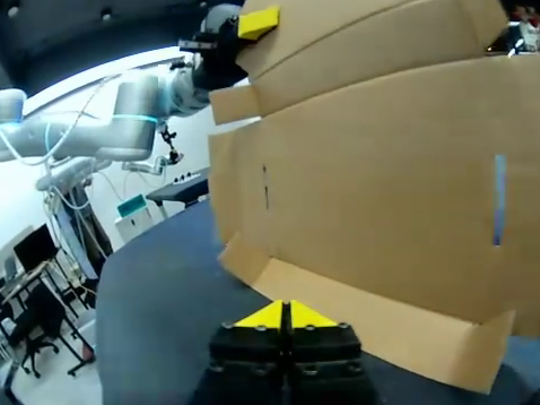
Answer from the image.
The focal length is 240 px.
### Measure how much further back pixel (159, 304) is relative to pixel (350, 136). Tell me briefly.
9.0 centimetres more distance.

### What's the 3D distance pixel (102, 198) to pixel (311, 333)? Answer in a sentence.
That's roughly 305.6 centimetres.

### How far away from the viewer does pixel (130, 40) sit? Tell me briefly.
Depth: 233.3 centimetres.

